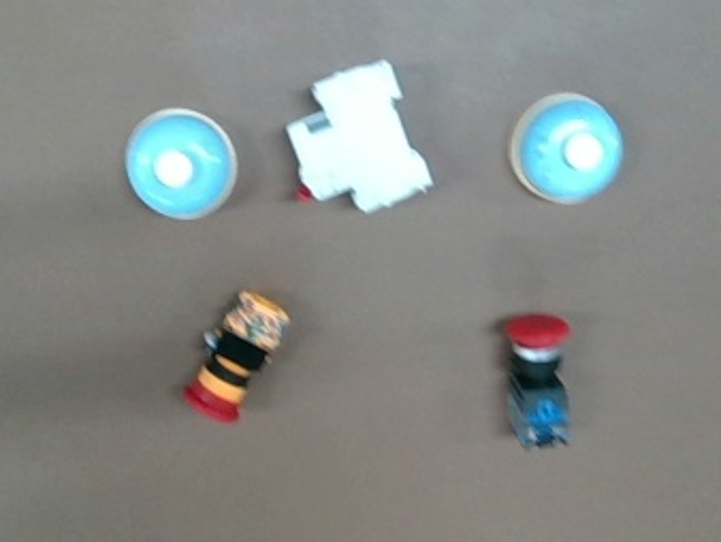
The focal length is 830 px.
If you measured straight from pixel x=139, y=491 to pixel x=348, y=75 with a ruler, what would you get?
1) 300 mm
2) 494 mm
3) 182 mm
1) 300 mm

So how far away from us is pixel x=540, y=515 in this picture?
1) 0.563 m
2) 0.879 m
1) 0.563 m

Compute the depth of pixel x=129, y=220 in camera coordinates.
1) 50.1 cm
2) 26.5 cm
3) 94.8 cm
1) 50.1 cm

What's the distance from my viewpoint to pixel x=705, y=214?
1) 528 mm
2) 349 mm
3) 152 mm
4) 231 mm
1) 528 mm

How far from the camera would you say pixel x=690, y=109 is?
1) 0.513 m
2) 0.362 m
1) 0.513 m

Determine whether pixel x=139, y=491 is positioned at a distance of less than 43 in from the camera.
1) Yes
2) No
1) Yes

